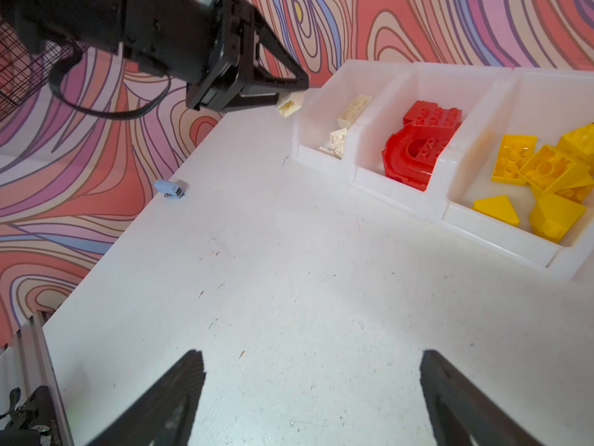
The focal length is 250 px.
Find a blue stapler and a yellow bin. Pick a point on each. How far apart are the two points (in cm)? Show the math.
Blue stapler: pixel (172, 188), depth ≈ 54.3 cm
Yellow bin: pixel (498, 237), depth ≈ 23.7 cm
Offset in the image plane ≈ 48.3 cm
Depth offset = 54.3 - 23.7 = 30.6 cm
Total distance = sqrt(offset in the image plane^2 + depth offset^2) = sqrt(48.3^2 + 30.6^2) = 57.2 cm
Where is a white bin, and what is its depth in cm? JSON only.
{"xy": [316, 156], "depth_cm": 39.3}
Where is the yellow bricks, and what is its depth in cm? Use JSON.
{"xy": [545, 168], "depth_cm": 24.2}
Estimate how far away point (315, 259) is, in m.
0.348
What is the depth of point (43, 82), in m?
0.442
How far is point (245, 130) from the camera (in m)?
0.611
